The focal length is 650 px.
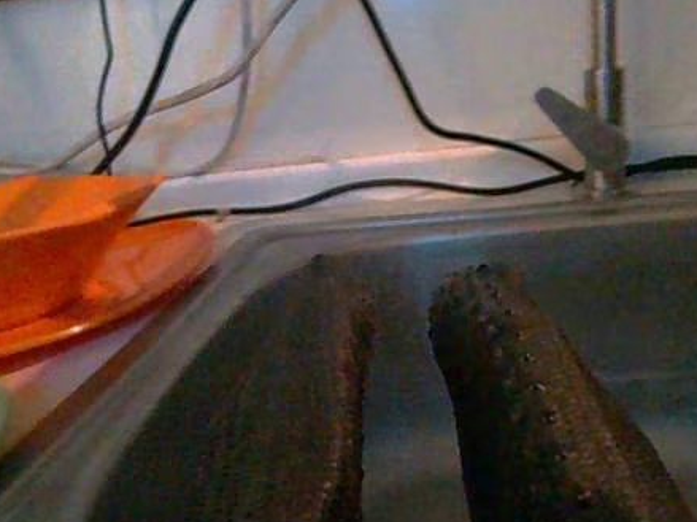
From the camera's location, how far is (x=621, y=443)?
0.063m

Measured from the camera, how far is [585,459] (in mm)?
61

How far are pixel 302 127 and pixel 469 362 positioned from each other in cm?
45.0

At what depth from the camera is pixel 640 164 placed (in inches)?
18.83

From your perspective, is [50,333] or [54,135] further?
[54,135]

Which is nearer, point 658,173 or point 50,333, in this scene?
point 50,333

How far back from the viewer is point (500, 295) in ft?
0.282

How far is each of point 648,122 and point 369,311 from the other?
0.466 meters

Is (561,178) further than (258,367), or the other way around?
(561,178)

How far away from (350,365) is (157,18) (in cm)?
48.5

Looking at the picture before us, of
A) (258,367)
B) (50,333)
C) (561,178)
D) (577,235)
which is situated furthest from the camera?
(561,178)

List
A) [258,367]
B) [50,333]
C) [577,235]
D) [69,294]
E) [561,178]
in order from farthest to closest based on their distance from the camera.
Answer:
[561,178] → [577,235] → [69,294] → [50,333] → [258,367]

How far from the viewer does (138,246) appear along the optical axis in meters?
0.376

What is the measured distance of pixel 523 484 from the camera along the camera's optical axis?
6.5cm

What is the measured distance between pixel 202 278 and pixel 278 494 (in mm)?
341

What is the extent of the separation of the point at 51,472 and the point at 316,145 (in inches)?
13.96

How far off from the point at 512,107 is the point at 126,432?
0.369 meters

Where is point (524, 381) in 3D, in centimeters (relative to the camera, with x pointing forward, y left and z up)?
(7.1, -2.0, -1.3)

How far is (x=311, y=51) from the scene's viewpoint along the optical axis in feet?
1.591

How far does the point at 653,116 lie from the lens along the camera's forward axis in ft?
1.575

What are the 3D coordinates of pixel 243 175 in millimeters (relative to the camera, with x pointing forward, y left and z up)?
(528, 86, 72)

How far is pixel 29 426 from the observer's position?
9.50 inches

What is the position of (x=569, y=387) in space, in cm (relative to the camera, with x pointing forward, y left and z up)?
(6.9, -2.4, -1.4)
